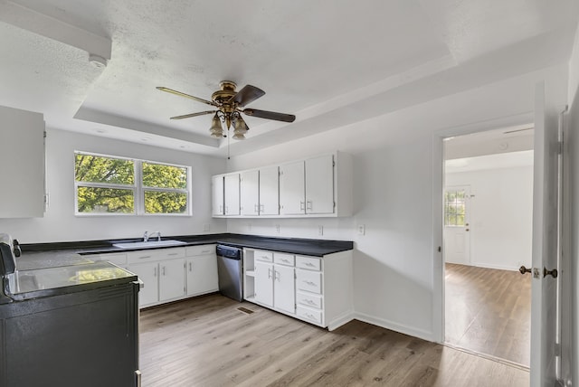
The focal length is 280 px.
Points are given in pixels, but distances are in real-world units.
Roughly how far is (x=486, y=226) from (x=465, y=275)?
1.65 metres

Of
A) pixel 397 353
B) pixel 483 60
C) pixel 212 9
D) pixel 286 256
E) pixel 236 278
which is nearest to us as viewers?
pixel 212 9

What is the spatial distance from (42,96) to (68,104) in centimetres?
23

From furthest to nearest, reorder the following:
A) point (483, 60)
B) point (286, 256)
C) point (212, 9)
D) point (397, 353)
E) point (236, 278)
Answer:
point (236, 278) → point (286, 256) → point (397, 353) → point (483, 60) → point (212, 9)

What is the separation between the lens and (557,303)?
197 cm

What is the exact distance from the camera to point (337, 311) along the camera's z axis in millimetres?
3148

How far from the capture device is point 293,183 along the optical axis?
12.3 feet

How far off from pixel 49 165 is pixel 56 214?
63cm

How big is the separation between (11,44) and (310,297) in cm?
316

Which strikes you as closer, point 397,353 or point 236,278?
point 397,353

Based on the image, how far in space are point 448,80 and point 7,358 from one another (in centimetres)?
340

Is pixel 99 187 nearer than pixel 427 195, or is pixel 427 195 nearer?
pixel 427 195

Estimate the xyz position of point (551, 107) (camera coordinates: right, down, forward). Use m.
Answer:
(1.64, -0.54, 1.74)

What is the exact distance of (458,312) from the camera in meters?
3.52

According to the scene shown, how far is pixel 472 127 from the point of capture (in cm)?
254

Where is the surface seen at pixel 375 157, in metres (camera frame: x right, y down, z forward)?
(1.01, -0.42, 3.24)

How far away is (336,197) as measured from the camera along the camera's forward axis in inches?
127

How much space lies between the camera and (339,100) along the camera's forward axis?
3.00 metres

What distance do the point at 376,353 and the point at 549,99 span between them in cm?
234

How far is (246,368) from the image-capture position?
7.54 feet

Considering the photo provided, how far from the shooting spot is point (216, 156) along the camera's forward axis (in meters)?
5.39

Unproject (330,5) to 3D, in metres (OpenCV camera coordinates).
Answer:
(0.25, -1.13, 1.67)
